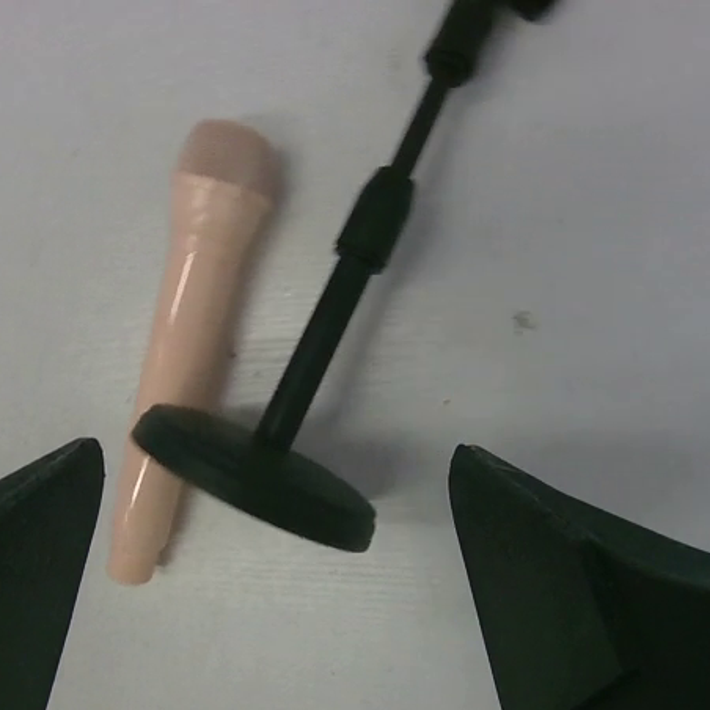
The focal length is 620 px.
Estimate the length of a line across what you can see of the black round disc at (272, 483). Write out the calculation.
True size ≈ 9.8 cm
Edges: (139, 421), (373, 530)
Size in the image = sqrt((373 - 139)^2 + (530 - 421)^2) = 258 px
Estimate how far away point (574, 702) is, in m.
0.085
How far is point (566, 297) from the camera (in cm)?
28.3
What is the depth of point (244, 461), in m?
0.214
